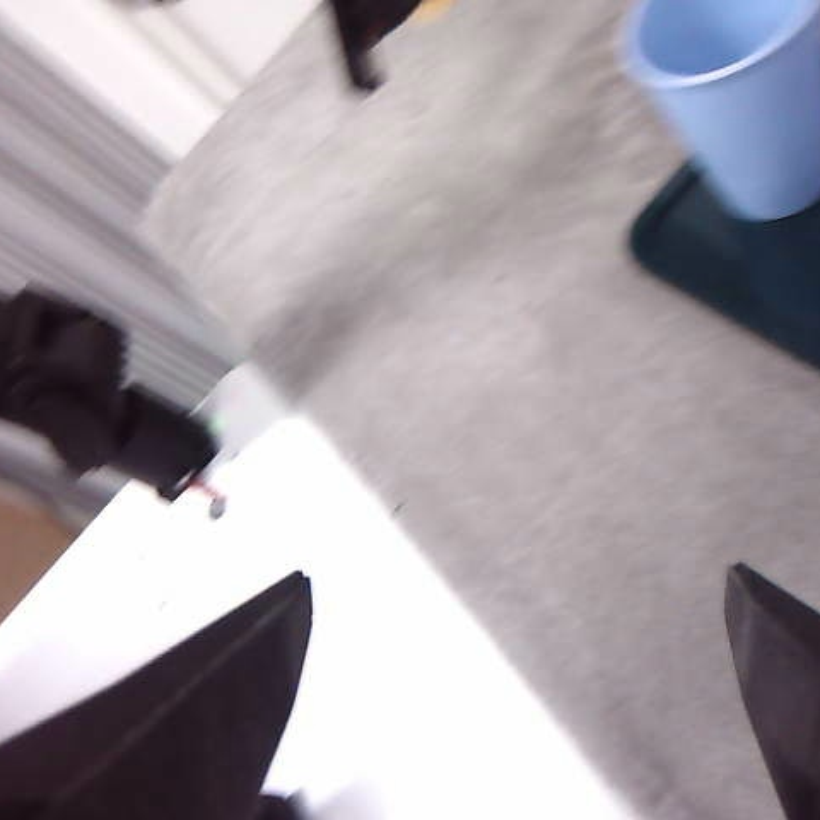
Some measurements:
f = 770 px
**what in-plane offset gets the end effector aligned with the cups at (743, 94) in the wrist cam view
[m] Roughly is fine.**
0.09 to the right, 0.08 up

**Along the gripper's pointing direction, would the cups at (743, 94) lie beyond a 0.3 metres advance? Yes or no?**
no

